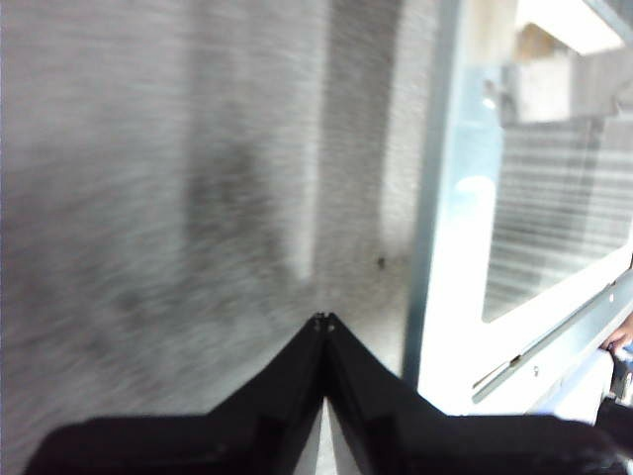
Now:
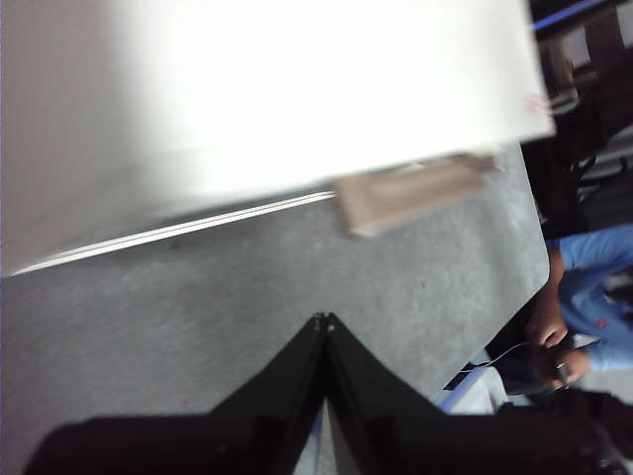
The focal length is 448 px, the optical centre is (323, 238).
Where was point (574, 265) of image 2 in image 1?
out of view
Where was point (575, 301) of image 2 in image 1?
out of view
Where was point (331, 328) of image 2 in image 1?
on the gripper
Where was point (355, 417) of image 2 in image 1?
on the gripper
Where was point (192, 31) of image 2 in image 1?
out of view
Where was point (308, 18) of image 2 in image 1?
out of view
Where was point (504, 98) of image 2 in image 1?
out of view
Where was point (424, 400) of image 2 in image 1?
on the gripper
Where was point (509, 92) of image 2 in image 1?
out of view
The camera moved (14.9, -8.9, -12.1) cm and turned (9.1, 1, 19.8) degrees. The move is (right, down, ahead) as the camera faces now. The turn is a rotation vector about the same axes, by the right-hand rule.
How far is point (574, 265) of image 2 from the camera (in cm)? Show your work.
Match in image 1: out of view, so can't triangulate
Estimated depth ≈ 120.6 cm
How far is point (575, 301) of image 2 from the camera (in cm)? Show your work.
Match in image 1: out of view, so can't triangulate
Estimated depth ≈ 115.8 cm
